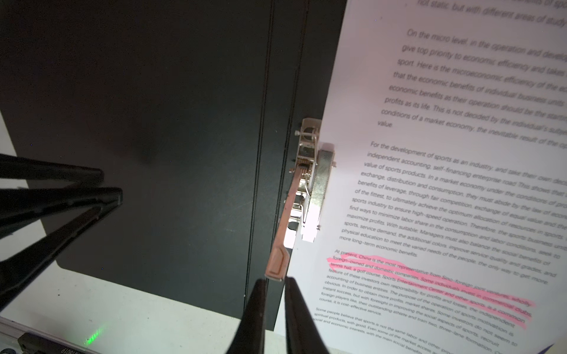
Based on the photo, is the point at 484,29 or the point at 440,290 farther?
the point at 440,290

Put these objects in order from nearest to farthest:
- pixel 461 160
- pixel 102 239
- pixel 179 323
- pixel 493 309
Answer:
pixel 461 160 → pixel 493 309 → pixel 102 239 → pixel 179 323

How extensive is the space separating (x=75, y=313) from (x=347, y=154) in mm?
408

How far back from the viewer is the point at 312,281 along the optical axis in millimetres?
181

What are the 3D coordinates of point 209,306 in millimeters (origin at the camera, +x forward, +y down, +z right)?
(217, 134, -71)

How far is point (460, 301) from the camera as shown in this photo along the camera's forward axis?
0.160m

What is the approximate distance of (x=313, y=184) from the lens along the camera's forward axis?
145 millimetres

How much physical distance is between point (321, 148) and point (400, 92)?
55 millimetres

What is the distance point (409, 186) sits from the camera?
0.137 metres

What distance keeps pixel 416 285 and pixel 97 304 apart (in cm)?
36.7

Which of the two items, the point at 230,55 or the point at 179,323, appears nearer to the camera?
the point at 230,55

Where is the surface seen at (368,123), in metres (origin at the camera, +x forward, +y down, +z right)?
(0.127, -0.031, 0.060)

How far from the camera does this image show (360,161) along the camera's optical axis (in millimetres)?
136

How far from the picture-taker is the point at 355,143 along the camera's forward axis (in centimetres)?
13.3

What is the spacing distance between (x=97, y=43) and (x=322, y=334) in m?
0.300

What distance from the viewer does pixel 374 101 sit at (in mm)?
123

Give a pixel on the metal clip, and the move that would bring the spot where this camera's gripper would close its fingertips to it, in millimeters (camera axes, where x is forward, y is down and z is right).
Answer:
[309,183], offset (53, -44, 27)

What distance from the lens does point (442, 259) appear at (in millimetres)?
151
